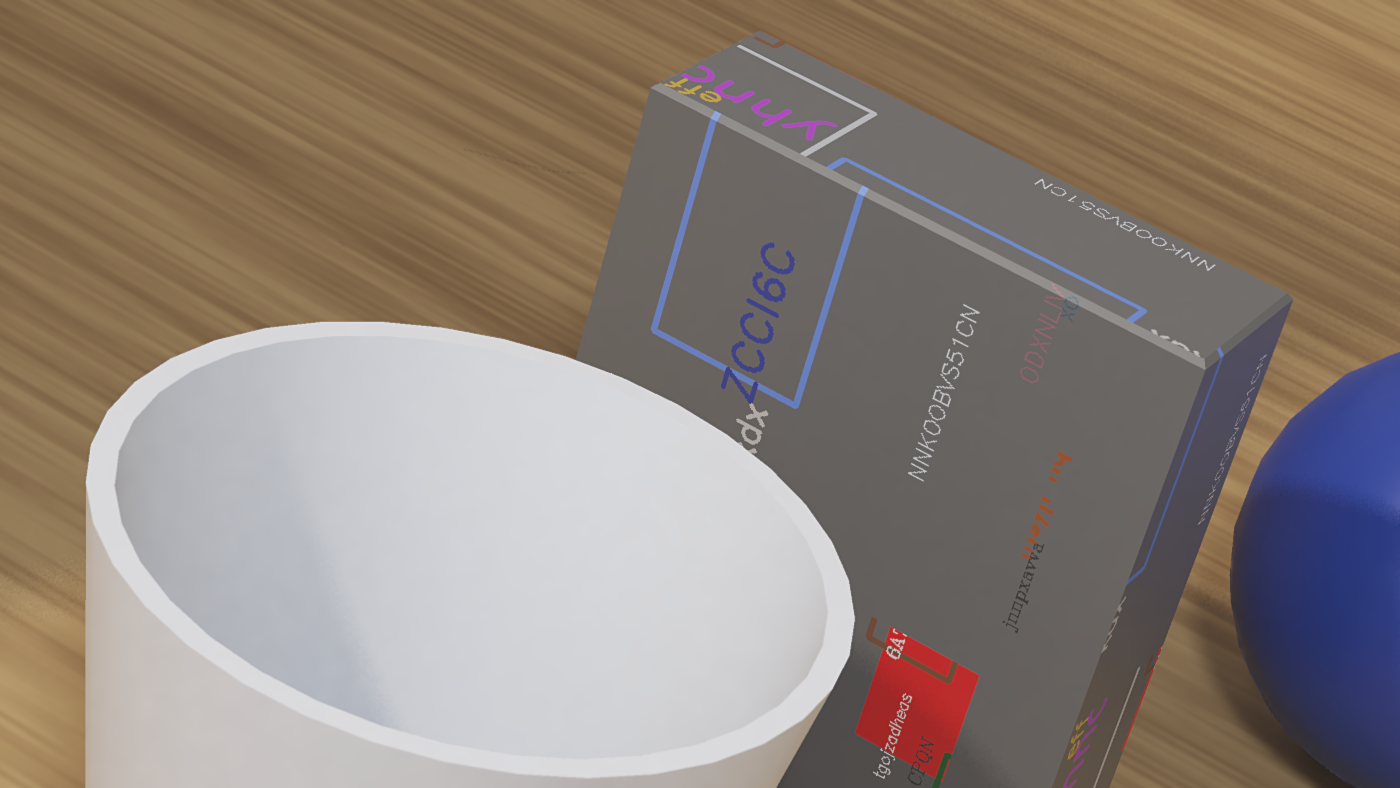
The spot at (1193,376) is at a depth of 47 centimeters.
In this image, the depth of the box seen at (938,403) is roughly 49 centimeters.
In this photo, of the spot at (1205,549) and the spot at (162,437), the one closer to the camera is the spot at (162,437).
